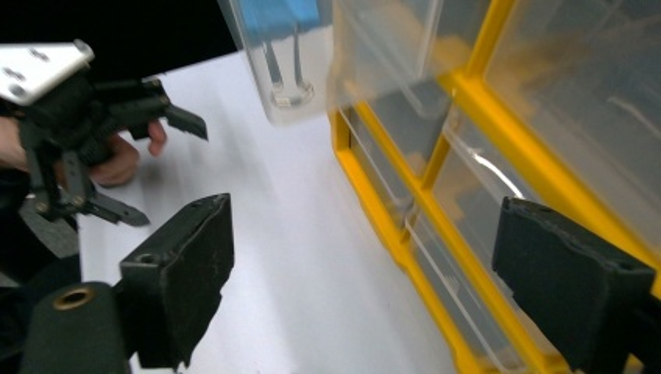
(1) So how far away from us is the spot at pixel (496, 153) in this picture, in inches?
Solution: 5.9
(2) What's the camera's distance to the spot at pixel (627, 183), in inches?
Solution: 4.3
(3) Estimate how far from the lens the spot at pixel (541, 105) is. Answer in inches.
Solution: 5.1
(4) What's the distance to the spot at pixel (406, 195) from the camera position, in inches?
Solution: 9.7
(5) distance camera the spot at pixel (39, 282)
Answer in inches.
Solution: 15.4
(6) Quick one: depth of the spot at pixel (624, 158), in inches?
Solution: 4.3
